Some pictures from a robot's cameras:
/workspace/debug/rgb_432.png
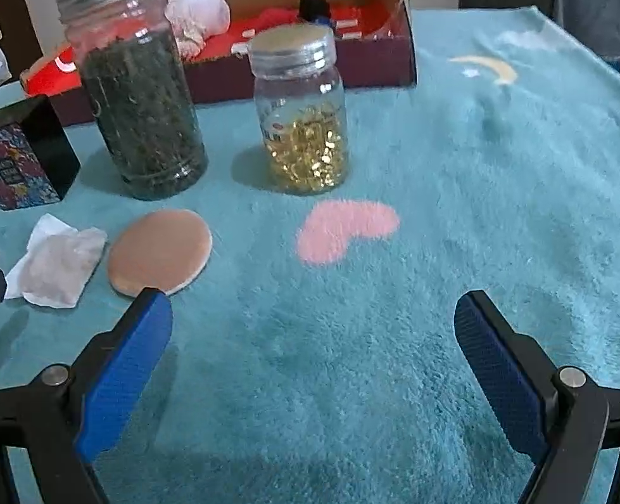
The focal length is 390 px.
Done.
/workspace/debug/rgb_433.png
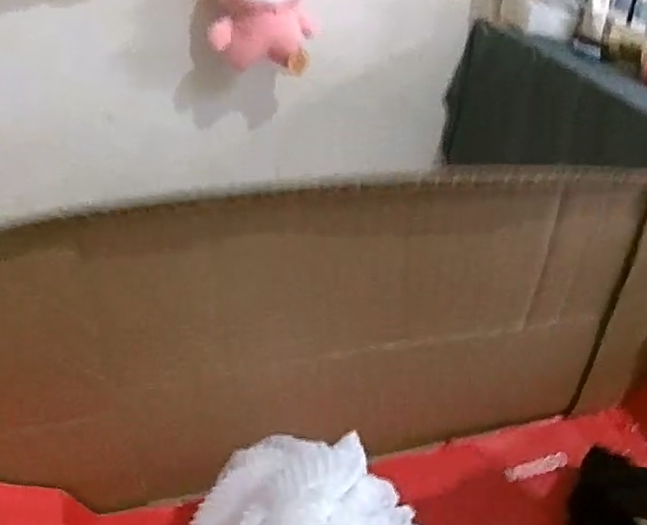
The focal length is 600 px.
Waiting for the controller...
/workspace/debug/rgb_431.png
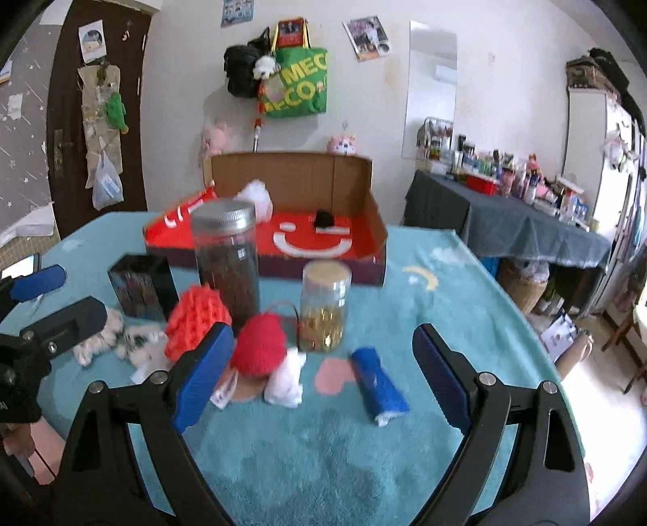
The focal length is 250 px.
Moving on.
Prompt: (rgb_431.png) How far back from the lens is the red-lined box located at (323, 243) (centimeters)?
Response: 43.0 cm

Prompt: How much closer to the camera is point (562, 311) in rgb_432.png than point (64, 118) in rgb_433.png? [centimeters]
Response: 83.6 cm

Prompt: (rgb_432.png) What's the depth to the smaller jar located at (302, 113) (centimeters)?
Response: 16.9 cm

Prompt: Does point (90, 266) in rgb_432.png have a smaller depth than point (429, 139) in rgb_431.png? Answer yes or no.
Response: yes

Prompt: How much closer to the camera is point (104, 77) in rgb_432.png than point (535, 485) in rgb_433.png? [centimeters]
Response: 9.2 cm

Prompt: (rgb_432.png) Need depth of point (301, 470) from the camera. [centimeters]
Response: 11.1 cm

